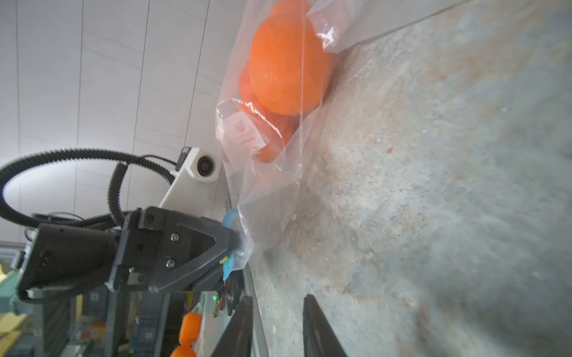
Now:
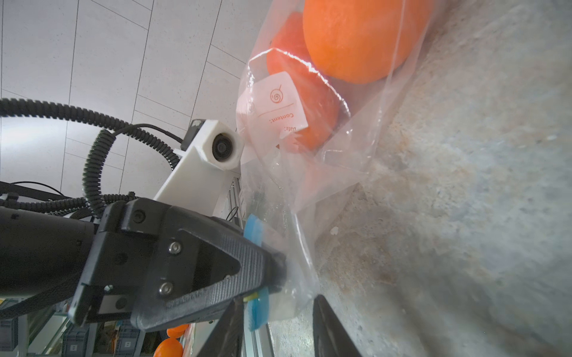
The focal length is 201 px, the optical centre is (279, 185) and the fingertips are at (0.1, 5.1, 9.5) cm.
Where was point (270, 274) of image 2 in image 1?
[232, 242]
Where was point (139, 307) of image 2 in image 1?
[154, 278]
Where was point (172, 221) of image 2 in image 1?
[172, 220]
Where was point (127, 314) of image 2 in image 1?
[146, 285]
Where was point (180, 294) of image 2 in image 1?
[180, 265]
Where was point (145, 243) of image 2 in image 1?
[155, 236]
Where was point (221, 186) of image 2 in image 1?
[208, 194]
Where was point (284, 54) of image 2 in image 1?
[236, 101]
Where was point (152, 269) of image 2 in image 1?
[161, 252]
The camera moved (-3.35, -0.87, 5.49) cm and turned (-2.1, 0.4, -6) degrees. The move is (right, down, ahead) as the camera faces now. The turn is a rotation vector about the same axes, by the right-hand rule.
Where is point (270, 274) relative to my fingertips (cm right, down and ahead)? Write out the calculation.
Match in image 1: (232, 242)
Lens distortion: small
With the camera's turn undone = (232, 242) rotated by (2.1, -0.4, 6) degrees = (226, 229)
Disparity in y = 229 - 274 = -45 px
Pixels from centre = 229 - 185 = 44 px
Depth = (focal length × move down - pixels from centre × move ahead) / disparity = (201 × (-0.87) - 44 × 5.49) / (-45) = (-174.87 - 241.56) / (-45) = -416.43 / (-45) = 9.3 cm
Right of the camera ≈ -0.4 cm
Down from the camera ≈ 3.8 cm
From the fingertips = (right, down, depth) - fingertips = (-0.4, 3.8, 9.3) - (0.1, 5.1, 9.5) = (-0.5, -1.3, -0.2) cm
Between the fingers? maybe
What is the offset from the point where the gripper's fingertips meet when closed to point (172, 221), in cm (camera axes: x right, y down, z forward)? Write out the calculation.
Match in image 1: (172, 220)
Lens distortion: small
With the camera's turn undone = (172, 220) rotated by (2.1, -0.4, 6) degrees = (168, 201)
Disparity in y = 201 - 221 = -20 px
Pixels from centre = 201 - 185 = 16 px
Depth = (focal length × move down - pixels from centre × move ahead) / disparity = (201 × (-0.87) - 16 × 5.49) / (-20) = (-174.87 - 87.84) / (-20) = -262.71 / (-20) = 13.1 cm
Right of the camera ≈ -6.9 cm
Down from the camera ≈ 2.2 cm
From the fingertips = (right, down, depth) - fingertips = (-6.9, 2.2, 13.1) - (0.1, 5.1, 9.5) = (-7.0, -2.9, 3.6) cm
Between the fingers? no
